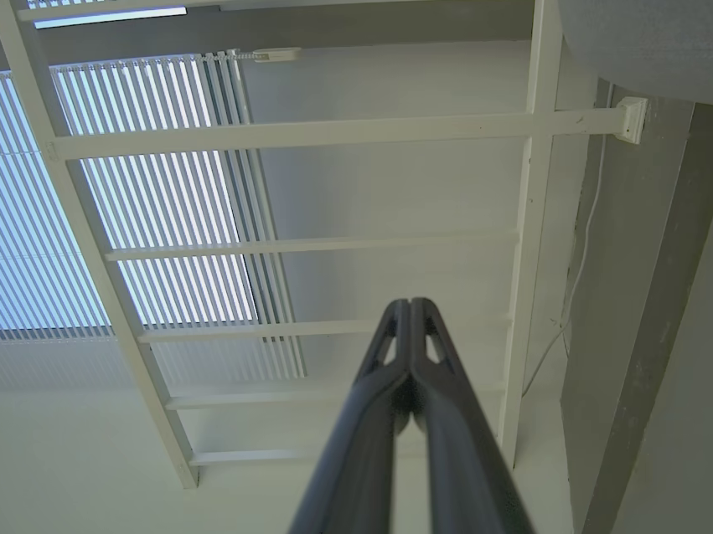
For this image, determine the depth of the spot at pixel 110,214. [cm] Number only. 95.7
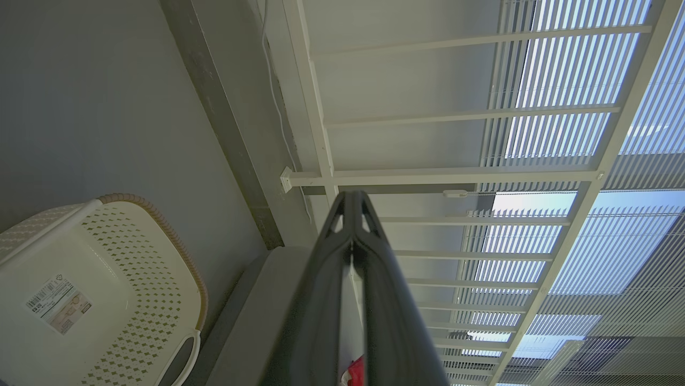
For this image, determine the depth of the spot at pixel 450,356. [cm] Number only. 173.6
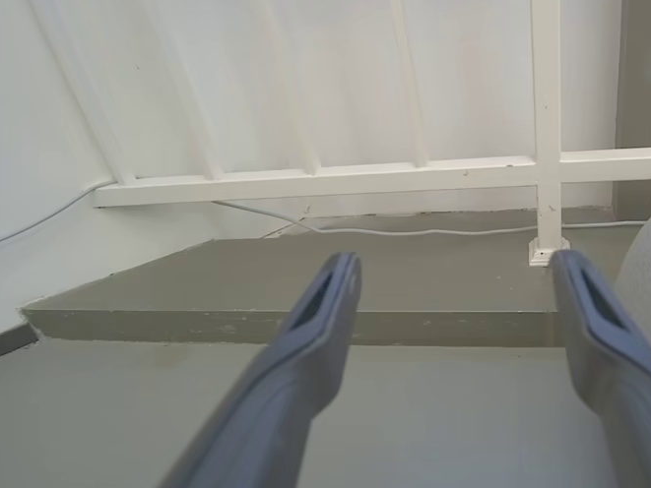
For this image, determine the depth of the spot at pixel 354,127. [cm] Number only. 104.2
